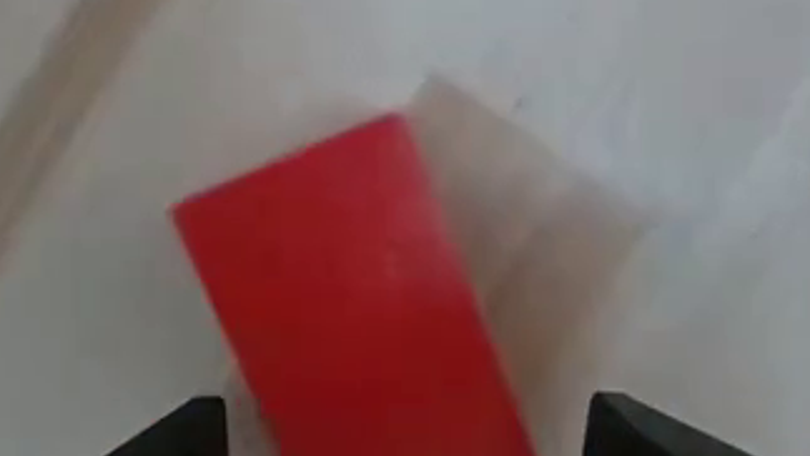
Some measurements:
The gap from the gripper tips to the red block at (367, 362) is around 1.7 cm.
